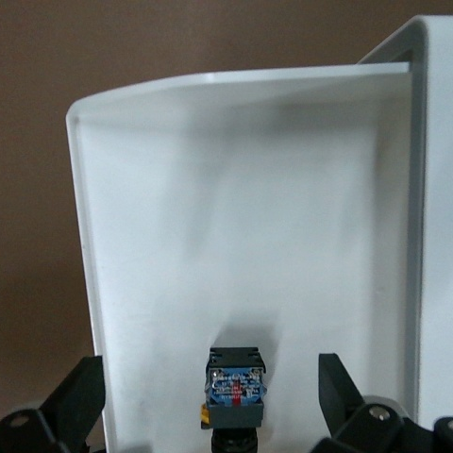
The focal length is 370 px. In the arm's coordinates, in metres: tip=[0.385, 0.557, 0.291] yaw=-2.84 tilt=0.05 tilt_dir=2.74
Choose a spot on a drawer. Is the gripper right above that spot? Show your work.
Drawer: at (243, 237)
Spot straight below the gripper: (213, 300)
Error right in the picture ≈ 0.021 m
Error up in the picture ≈ 0.043 m
Picture right, in the arm's axes = (cos(yaw), sin(yaw)) = (cos(-2.84), sin(-2.84)) = (-0.955, -0.297)
Picture up, in the arm's axes = (-sin(yaw), cos(yaw)) = (0.297, -0.955)
Move = error right × picture right + error up × picture up = 0.021 × (-0.955, -0.297) + 0.043 × (0.297, -0.955) = (-0.007, -0.047) m
Goal = tip + move = (0.385, 0.557) + (-0.007, -0.047) = (0.378, 0.510) m
Distance to move = √((-0.007)² + (-0.047)²) = 0.048 m
Lined up (within 0.02 m)? 0.048 ≥ 0.02, so no
